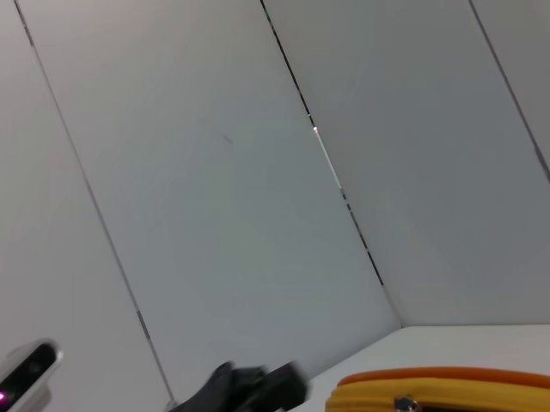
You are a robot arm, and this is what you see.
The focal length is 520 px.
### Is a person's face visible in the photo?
No, it is not.

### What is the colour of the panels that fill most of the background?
The panels are light grey.

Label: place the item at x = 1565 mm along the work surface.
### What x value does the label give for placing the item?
The label gives an x value of 1565 mm.

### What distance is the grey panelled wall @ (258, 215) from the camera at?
0.903 m

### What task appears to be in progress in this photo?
No particular task is evident, as no object is clearly being handled in the view.

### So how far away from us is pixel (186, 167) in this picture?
0.872 m

